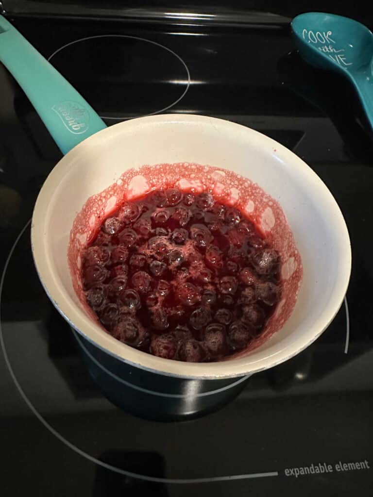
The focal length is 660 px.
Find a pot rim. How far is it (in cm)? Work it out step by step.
Location: (145, 357)
Endpoints: (31, 235), (347, 288)
Apparent size = sqrt((347 - 31)^2 + (288 - 235)^2) = 320 px
Real size ≈ 16.5 cm
Depth = focal length * real size / apparent size = 660 * 16.5 / 320 = 34.0 cm
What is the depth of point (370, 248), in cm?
46.7
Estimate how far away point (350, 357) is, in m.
0.414
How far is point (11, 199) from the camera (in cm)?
46.3
